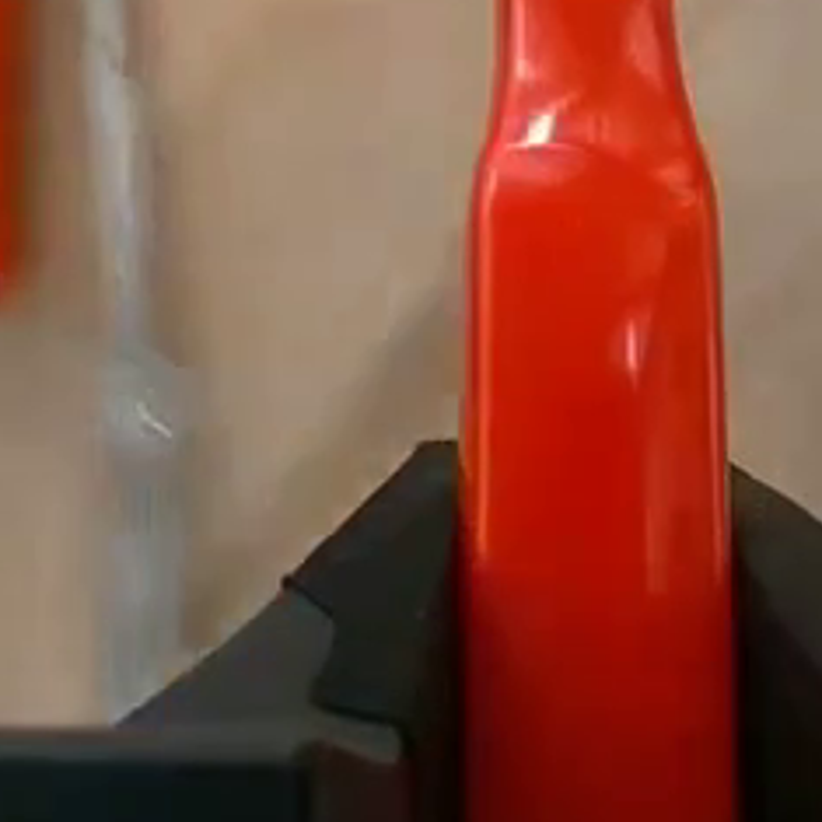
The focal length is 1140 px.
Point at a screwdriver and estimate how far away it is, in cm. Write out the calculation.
Position in the image: (596, 508)
Opposite edges: (470, 297), (718, 297)
Apparent size = 718 - 470 = 248 px
True size: about 1.9 cm
Distance from the camera = focal length * true size / apparent size = 1140 * 1.9 / 248 = 8.7 cm
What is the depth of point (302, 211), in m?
0.147
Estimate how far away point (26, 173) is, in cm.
15.0
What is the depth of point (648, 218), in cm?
8.4
